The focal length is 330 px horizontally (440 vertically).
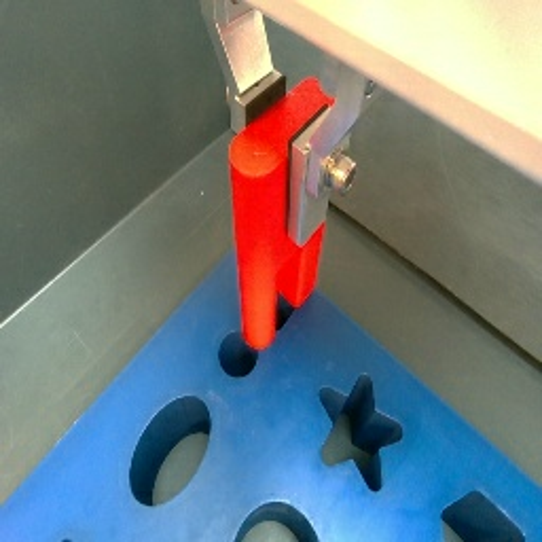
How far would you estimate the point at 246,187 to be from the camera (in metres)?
0.122

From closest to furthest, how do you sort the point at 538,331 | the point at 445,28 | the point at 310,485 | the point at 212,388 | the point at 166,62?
the point at 445,28 → the point at 310,485 → the point at 212,388 → the point at 538,331 → the point at 166,62

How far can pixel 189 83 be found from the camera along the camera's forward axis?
314 mm

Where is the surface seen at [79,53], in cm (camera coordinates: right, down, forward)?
(-13.5, -11.8, 23.7)

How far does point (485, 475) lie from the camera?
6.64 inches

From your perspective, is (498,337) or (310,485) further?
(498,337)

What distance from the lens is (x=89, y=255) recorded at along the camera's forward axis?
0.927 ft

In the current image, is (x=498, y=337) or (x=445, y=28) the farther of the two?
(x=498, y=337)

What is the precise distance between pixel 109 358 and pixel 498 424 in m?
0.281

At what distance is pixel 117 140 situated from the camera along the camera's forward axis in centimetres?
27.8

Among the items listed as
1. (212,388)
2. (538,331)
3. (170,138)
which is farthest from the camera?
(170,138)

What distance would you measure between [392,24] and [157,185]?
0.287 m

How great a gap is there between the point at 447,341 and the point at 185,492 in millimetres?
212

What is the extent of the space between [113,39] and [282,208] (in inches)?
8.08

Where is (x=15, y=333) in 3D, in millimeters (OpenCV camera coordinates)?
(-188, 35, 247)

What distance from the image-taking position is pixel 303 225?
0.138 metres

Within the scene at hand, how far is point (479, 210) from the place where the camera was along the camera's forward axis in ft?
0.845

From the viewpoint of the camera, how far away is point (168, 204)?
12.35 inches

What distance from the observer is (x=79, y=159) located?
10.24 inches

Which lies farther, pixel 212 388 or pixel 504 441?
pixel 504 441

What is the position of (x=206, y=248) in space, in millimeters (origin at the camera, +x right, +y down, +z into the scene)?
(-51, -15, 291)

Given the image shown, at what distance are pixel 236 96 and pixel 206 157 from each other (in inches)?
9.00
